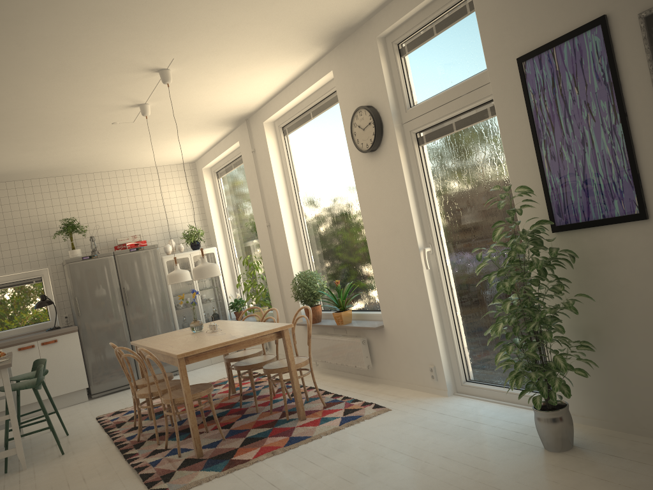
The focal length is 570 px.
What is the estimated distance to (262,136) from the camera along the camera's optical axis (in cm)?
626

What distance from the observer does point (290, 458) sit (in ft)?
11.9

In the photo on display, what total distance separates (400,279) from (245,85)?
2343mm

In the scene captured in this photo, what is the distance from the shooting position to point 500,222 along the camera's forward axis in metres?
3.06

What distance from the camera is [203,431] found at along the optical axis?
4.56 m

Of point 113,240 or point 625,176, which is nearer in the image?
point 625,176

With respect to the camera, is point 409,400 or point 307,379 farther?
point 307,379

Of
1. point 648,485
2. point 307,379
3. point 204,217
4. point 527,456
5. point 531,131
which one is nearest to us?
point 648,485

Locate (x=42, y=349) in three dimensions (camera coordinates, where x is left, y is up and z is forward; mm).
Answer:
(3372, -1287, 6712)

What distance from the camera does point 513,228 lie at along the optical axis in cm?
291

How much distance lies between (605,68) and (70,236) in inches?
254

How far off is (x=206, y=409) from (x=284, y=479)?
2195 millimetres

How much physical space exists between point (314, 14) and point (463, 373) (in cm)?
281

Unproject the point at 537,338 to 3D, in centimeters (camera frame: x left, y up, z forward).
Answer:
(-114, -52, 304)

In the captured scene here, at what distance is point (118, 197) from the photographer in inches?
309

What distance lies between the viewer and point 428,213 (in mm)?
4213

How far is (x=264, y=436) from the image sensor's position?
13.6ft

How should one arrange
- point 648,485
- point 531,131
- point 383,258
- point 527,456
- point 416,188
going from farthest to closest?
point 383,258 > point 416,188 > point 531,131 > point 527,456 > point 648,485

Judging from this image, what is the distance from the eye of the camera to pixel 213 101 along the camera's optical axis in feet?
18.3

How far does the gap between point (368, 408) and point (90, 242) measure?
497 centimetres

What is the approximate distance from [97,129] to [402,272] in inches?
136

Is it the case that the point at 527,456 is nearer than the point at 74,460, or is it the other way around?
the point at 527,456

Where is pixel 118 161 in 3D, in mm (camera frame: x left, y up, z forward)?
(2708, 1028, 7356)
